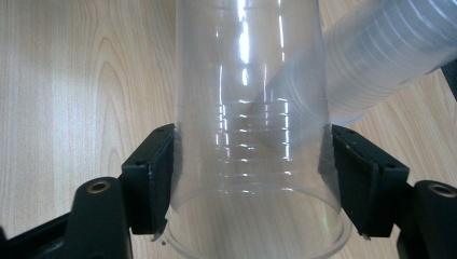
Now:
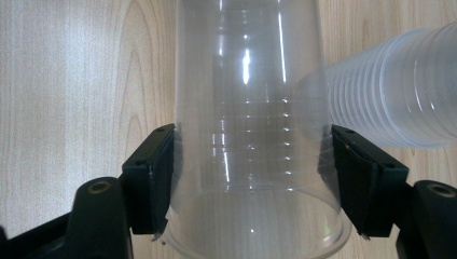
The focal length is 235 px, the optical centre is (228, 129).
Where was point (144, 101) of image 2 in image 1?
[121, 137]
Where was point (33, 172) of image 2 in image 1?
[26, 211]
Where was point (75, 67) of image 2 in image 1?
[61, 118]
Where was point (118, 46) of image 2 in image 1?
[95, 97]
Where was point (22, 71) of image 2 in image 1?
[16, 128]
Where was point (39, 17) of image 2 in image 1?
[31, 85]
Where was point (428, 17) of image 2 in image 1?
hidden
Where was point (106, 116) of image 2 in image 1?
[88, 153]
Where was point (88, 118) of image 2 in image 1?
[74, 157]
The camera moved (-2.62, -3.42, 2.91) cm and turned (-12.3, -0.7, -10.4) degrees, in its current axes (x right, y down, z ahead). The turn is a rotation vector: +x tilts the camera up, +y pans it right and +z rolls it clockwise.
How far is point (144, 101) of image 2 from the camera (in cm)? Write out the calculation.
Match in image 1: (121, 137)
Lens distortion: small
Corrected for the turn = (121, 137) rotated by (12.3, 0.7, 10.4) degrees = (127, 67)
Parallax in y = 67 − 101 = -34 px
Pixels from centre = 67 − 129 = -62 px
Depth = (focal length × move down − pixels from centre × move ahead) ÷ parallax = (235 × (-3.42) − (-62) × 2.91) ÷ (-34) = (-803.7 − (-180.42)) ÷ (-34) = -623.28 ÷ (-34) = 18.3 cm
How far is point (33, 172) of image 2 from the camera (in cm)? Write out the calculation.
Match in image 1: (26, 211)
Lens distortion: small
Corrected for the turn = (26, 211) rotated by (12.3, 0.7, 10.4) degrees = (31, 122)
Parallax in y = 122 − 172 = -50 px
Pixels from centre = 122 − 129 = -7 px
Depth = (focal length × move down − pixels from centre × move ahead) ÷ parallax = (235 × (-3.42) − (-7) × 2.91) ÷ (-50) = (-803.7 − (-20.37)) ÷ (-50) = -783.33 ÷ (-50) = 15.7 cm
